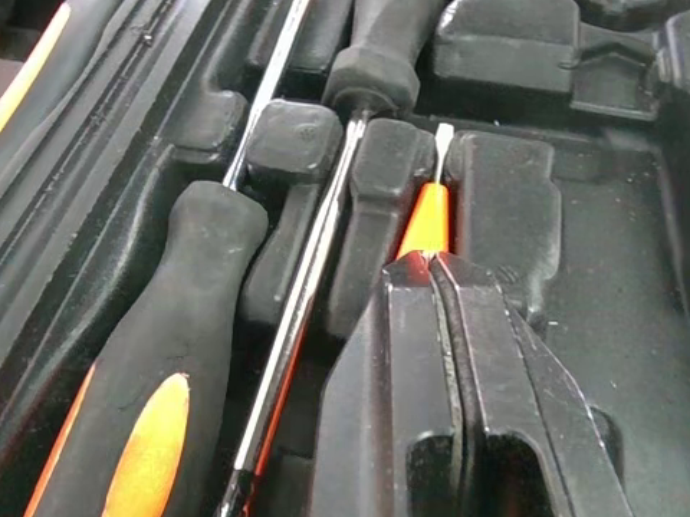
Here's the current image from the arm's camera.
Operator: Give an estimate of the distance between pixel (463, 152) and the slim orange tester screwdriver at (423, 216). Give it in meters.
Robot: 0.018 m
Operator: Give an estimate of the distance between pixel (531, 237) and pixel (58, 137).
Options: 0.039 m | 0.061 m | 0.095 m | 0.148 m
Robot: 0.095 m
Operator: Give an estimate of the distance between pixel (495, 376) and pixel (521, 431).
Options: 0.016 m | 0.035 m
Robot: 0.016 m
Operator: Give an estimate of the distance between pixel (63, 214) and pixel (143, 20).
Options: 0.129 m | 0.084 m | 0.055 m | 0.197 m
Robot: 0.055 m
Operator: What's the depth to pixel (58, 137)?
Options: 0.116 m | 0.231 m
Robot: 0.116 m
